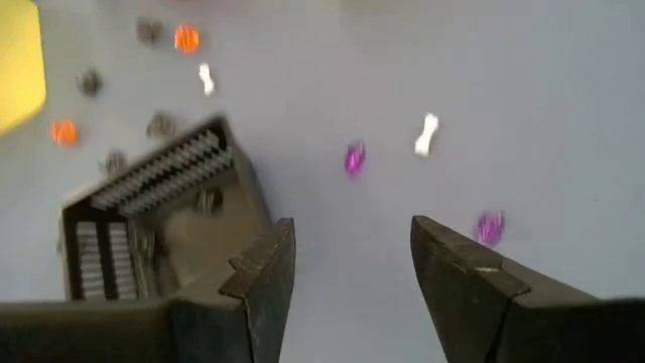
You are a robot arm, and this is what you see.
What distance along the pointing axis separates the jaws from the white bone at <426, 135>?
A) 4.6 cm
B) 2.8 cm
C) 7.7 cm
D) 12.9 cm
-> D)
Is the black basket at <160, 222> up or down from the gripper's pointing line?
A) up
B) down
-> B)
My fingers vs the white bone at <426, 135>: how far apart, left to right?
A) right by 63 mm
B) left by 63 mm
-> A)
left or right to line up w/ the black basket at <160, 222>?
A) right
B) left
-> B)
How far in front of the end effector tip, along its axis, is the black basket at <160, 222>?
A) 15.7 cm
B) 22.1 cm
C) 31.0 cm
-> A)
